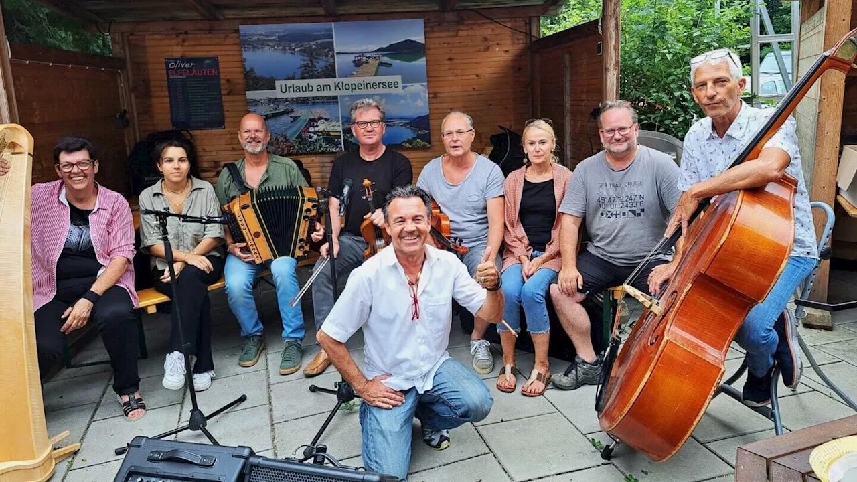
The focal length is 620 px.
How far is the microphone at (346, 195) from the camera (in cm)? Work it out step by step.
Opposite edges: (348, 178), (342, 216)
True size across the view ≈ 19.1 cm
Apparent size = √((348 − 342)² + (216 − 178)²) = 38 px
Depth = focal length × true size ÷ apparent size = 620 × 19.1 ÷ 38 = 311.6 cm
